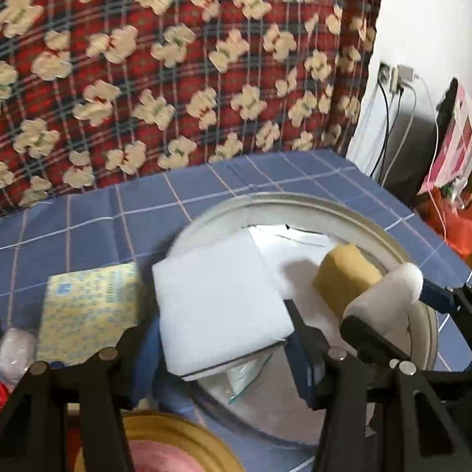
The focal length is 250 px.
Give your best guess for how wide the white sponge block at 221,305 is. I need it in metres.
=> Around 0.052 m, I'd say.
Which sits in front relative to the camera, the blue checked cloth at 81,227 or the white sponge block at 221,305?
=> Pretty sure it's the white sponge block.
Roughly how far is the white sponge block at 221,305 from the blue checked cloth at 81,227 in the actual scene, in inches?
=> About 12.0 in.
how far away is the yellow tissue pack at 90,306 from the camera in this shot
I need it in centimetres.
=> Somewhere near 17.5 cm.
